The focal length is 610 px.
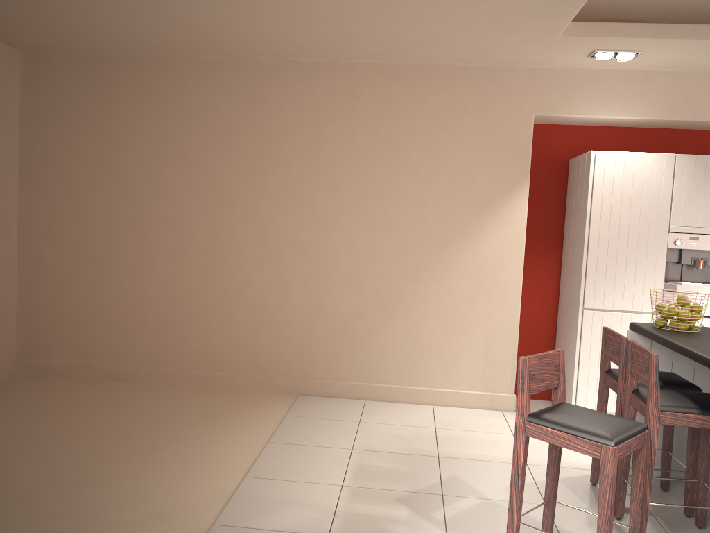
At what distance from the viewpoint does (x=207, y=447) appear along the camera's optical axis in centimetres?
428

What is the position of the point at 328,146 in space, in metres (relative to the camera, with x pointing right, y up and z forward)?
(-0.23, 1.03, 5.46)

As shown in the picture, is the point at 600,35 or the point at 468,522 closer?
the point at 468,522

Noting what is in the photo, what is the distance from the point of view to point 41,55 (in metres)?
5.66

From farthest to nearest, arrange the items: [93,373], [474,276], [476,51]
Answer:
[93,373] → [474,276] → [476,51]

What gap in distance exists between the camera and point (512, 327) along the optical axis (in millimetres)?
5411

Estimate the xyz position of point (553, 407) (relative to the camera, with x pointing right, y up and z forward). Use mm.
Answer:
(944, -688, 2921)

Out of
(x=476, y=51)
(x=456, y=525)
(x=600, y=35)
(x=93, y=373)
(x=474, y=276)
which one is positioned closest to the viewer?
(x=456, y=525)

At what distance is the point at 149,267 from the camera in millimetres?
5694

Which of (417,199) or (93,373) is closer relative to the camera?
(417,199)

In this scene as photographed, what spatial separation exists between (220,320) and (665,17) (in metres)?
4.42

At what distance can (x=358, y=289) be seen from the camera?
18.1 feet

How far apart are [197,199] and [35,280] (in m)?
1.76

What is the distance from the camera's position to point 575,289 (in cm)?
521

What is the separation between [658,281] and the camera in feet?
16.3

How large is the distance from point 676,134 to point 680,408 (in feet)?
11.2

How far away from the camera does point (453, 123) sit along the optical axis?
535 cm

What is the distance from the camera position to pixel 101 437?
14.3 feet

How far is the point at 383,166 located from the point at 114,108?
2.52 meters

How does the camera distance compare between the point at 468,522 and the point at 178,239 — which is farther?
the point at 178,239

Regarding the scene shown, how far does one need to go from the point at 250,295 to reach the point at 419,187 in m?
1.81

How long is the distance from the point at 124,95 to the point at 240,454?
343 cm

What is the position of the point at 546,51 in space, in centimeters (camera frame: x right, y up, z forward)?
(149, 165, 481)
